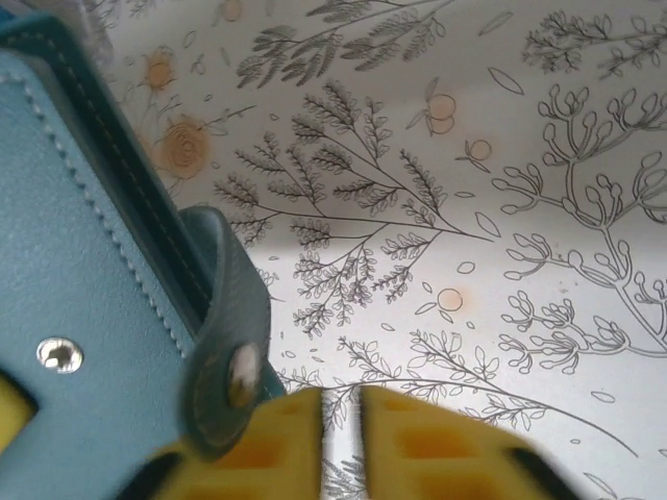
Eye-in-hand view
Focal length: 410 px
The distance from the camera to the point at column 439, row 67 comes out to 14.0 cm.
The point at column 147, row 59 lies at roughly 19.3 cm from the camera.
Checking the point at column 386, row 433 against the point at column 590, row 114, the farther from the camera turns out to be the point at column 590, row 114.
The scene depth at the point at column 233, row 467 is 5.9 cm.
